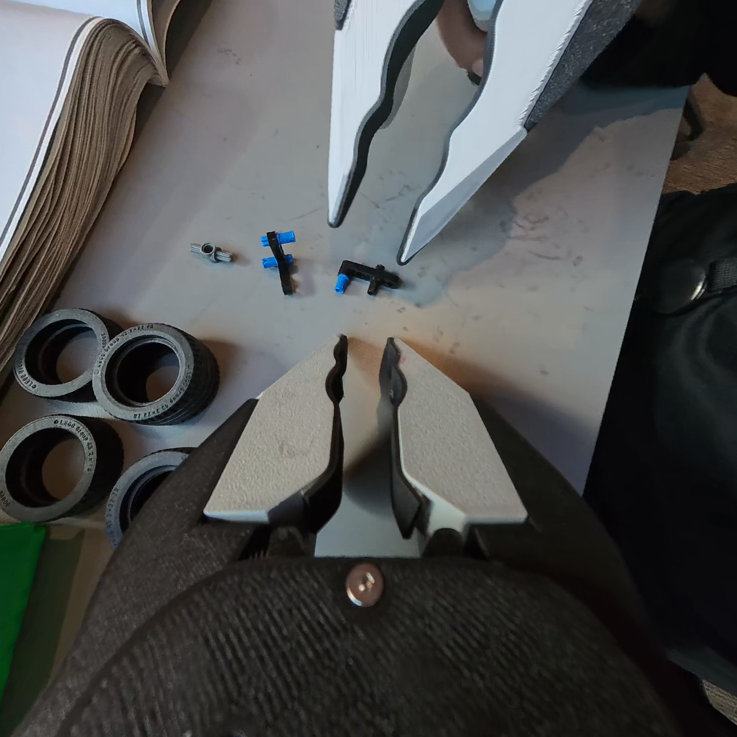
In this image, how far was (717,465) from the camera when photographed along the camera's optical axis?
0.148 m

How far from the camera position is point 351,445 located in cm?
14.4

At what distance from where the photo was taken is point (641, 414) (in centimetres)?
18.1

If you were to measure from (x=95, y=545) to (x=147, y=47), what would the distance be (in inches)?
10.28

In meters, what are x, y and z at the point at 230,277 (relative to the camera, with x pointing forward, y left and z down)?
(0.164, 0.073, -0.048)

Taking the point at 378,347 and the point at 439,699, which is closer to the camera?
the point at 439,699

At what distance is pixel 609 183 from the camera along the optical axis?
0.179 meters

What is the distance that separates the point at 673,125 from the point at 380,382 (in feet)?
0.792

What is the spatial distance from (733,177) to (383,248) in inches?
60.30

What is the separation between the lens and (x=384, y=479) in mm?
141

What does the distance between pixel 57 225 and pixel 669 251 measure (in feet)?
1.152

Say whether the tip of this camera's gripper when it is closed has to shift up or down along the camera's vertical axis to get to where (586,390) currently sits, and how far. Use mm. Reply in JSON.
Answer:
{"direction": "down", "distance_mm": 26}

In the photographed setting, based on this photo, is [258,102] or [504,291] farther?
[258,102]

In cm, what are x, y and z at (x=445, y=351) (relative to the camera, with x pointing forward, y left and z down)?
(15.5, -3.9, -0.9)

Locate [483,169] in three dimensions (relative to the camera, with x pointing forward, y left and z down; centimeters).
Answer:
(11.8, -4.4, -7.6)

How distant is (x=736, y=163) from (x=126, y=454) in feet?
5.642

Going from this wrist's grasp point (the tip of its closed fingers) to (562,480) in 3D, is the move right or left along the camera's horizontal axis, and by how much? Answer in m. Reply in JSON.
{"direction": "right", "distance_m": 0.045}

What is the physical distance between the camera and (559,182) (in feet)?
0.588

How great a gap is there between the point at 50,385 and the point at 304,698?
0.543 feet

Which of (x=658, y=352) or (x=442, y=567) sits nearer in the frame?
(x=442, y=567)

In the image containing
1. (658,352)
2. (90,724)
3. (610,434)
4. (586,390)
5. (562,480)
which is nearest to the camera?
(90,724)

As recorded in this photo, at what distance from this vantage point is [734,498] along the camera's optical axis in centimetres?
14.3

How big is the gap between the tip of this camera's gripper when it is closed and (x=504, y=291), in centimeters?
7.7

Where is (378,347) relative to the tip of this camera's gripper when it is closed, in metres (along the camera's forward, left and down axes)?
(0.003, -0.005, 0.004)

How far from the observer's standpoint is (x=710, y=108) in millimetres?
1059

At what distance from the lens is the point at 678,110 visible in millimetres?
192

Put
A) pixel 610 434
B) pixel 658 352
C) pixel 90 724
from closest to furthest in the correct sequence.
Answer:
1. pixel 90 724
2. pixel 658 352
3. pixel 610 434
